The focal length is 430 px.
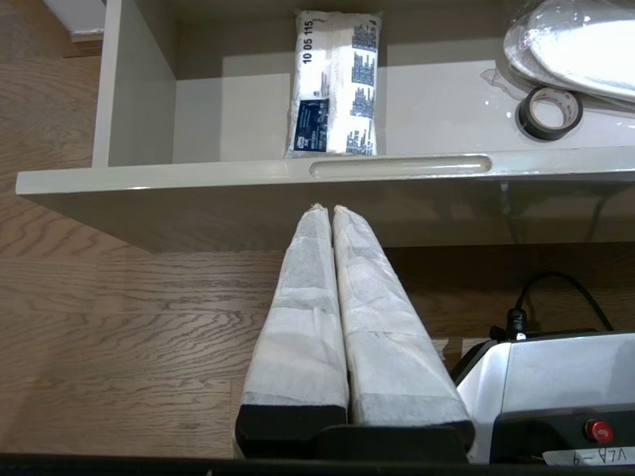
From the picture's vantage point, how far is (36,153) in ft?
3.332

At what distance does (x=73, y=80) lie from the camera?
105.7cm

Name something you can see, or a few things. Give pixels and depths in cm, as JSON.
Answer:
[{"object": "tissue pack", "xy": [335, 82], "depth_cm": 50.4}]

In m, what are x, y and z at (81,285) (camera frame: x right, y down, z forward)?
(-0.529, 0.107, 0.923)

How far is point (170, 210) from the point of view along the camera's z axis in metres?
0.365

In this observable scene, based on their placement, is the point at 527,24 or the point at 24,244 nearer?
the point at 527,24

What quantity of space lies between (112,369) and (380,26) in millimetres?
816

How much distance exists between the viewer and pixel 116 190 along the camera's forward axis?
1.030 feet

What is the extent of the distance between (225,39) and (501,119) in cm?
36.5

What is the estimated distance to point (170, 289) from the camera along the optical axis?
902mm

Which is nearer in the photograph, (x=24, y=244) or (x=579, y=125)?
(x=579, y=125)

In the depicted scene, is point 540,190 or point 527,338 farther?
point 527,338

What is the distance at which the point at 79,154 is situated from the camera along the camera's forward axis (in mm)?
1004

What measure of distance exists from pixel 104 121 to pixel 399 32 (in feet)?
1.232

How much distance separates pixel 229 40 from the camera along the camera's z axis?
56.9 centimetres

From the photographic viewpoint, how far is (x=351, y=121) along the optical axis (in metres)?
0.488

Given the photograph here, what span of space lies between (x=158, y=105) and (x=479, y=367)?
538mm

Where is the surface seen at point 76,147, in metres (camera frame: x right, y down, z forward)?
(-0.589, -0.222, 1.009)
